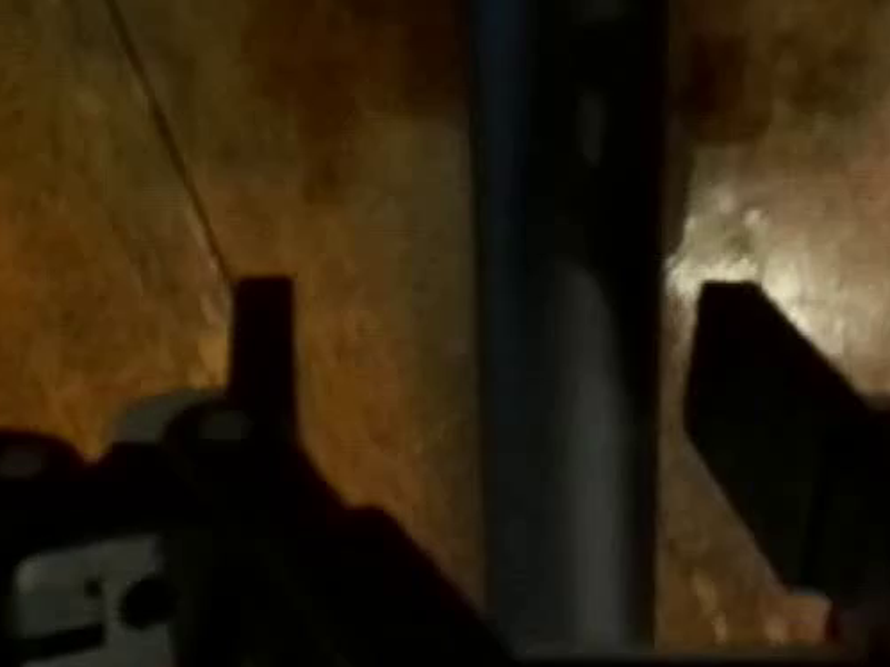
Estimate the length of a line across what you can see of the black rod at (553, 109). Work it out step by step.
Physical span ~ 2.3 cm
Opposite edges: (473, 109), (667, 111)
Apparent span = sqrt((667 - 473)**2 + (111 - 109)**2) = 194 px
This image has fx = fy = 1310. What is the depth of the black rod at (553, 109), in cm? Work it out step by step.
Depth = focal length * physical span / apparent span = 1310 * 2.3 / 194 = 15.5 cm
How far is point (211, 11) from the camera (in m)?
0.18
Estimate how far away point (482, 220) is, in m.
0.17
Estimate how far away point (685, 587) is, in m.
0.21
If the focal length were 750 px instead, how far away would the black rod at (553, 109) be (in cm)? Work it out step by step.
Depth = focal length * physical span / apparent span = 750 * 2.3 / 194 = 8.9 cm
